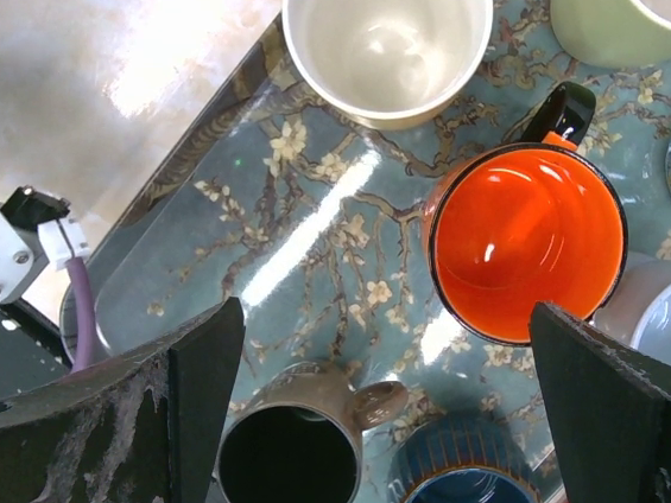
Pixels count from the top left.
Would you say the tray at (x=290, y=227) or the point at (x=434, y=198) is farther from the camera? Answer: The tray at (x=290, y=227).
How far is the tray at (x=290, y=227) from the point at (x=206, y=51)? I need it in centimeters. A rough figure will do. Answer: 11 cm.
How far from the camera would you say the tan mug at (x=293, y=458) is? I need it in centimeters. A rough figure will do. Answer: 28 cm.
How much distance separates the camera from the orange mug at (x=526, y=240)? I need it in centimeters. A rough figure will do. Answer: 29 cm.
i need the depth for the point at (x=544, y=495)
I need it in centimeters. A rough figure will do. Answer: 31 cm.
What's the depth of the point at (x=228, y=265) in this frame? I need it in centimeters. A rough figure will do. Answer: 32 cm.
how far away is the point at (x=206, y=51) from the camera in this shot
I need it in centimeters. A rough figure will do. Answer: 31 cm.
